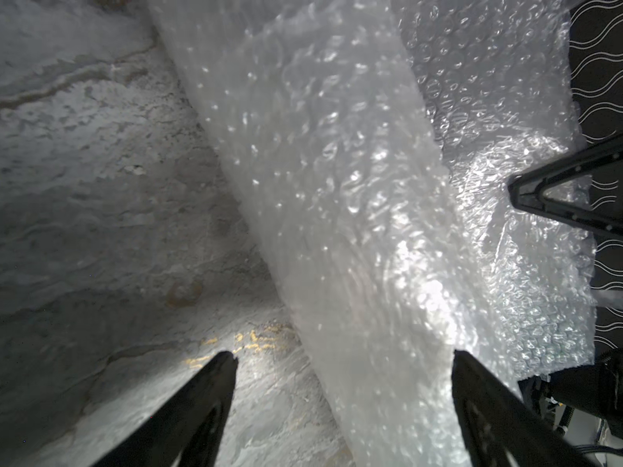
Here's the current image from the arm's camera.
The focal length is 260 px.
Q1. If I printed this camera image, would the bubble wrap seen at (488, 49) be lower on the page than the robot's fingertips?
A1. No.

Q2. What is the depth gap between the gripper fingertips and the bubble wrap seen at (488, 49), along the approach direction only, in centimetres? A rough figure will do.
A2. The gripper's remaining advance to be level with the bubble wrap seen at (488, 49) is 13 centimetres.

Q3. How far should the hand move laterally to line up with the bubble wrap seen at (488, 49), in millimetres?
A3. The lateral move that lines the hand up with the bubble wrap seen at (488, 49) is 87 millimetres to the right.

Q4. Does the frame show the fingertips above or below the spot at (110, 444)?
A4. In the frame, the fingertips are above the spot at (110, 444).

